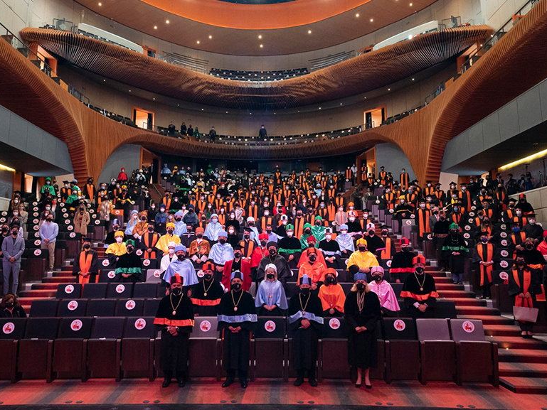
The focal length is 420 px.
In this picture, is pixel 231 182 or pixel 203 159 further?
pixel 203 159

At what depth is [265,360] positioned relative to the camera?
18.3 ft

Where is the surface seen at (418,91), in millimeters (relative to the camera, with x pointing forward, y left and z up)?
(23485, -8016, 6303)

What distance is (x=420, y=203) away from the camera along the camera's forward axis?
38.0ft

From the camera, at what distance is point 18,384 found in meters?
5.28

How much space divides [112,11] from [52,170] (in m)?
10.8

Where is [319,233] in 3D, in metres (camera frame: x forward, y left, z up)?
(10.16, -1.11, -0.69)

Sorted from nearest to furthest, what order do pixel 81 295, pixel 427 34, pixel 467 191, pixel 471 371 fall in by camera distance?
pixel 471 371, pixel 81 295, pixel 467 191, pixel 427 34

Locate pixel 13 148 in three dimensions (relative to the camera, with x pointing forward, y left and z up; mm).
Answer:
(13931, 8884, 1918)

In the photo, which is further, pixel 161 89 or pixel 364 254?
pixel 161 89

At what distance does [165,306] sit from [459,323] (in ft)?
13.1

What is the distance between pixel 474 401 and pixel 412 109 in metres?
19.1

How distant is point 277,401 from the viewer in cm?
487

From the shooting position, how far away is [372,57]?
2137 centimetres

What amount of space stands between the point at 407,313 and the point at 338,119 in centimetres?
2227

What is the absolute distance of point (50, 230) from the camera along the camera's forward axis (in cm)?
926

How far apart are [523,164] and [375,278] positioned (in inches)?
501

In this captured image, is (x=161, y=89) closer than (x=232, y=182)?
No

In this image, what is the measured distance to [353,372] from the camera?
554cm

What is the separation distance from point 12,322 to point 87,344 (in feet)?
3.69

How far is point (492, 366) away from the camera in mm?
5468

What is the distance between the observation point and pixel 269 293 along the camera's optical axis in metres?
6.32

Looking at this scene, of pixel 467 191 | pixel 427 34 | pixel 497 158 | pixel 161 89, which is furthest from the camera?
pixel 161 89
